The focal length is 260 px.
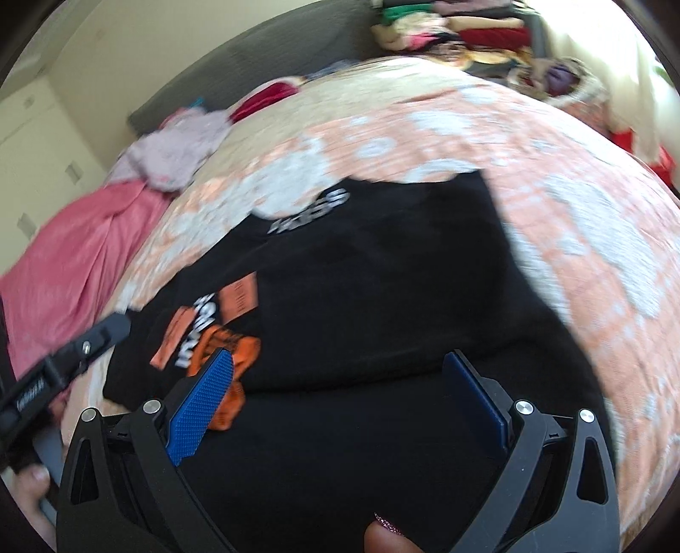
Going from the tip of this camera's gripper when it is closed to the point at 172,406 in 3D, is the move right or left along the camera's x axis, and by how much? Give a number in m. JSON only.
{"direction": "left", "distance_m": 0.056}

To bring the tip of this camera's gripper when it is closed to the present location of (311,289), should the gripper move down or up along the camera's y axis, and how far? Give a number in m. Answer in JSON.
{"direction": "up", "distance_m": 0.028}

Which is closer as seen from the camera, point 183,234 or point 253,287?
point 253,287

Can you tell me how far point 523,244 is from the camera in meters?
0.171

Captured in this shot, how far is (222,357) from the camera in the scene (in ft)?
0.338

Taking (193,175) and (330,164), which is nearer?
(330,164)

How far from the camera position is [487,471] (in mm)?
93

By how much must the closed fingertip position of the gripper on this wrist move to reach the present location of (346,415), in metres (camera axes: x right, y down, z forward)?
(0.004, 0.046, 0.015)

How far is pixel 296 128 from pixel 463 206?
56.3cm

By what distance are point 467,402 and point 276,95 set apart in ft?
4.977

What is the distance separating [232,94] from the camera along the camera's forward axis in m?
1.441

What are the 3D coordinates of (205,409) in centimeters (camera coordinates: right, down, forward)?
(-5.0, 4.9, 8.1)

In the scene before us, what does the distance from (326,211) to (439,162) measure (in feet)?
0.504

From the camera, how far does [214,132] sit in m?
1.081

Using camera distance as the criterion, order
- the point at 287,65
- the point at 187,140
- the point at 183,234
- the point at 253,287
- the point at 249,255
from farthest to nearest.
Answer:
the point at 287,65, the point at 187,140, the point at 183,234, the point at 249,255, the point at 253,287

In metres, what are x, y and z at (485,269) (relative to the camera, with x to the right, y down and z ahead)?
(0.100, -0.006, 0.158)

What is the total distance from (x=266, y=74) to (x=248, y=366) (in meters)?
1.977

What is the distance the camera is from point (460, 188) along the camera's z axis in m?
0.208

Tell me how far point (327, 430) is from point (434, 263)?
0.455 ft

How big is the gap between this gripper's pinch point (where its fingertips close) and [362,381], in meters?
0.040

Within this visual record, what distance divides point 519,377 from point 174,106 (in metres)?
2.357

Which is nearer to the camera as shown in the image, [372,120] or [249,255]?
[249,255]

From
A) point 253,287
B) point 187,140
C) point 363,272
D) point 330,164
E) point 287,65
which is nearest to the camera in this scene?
point 363,272

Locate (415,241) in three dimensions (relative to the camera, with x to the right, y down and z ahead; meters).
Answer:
(0.063, -0.031, 0.207)

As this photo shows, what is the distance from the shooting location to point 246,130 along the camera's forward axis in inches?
35.14

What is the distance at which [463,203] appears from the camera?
0.197m

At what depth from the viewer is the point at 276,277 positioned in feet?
0.791
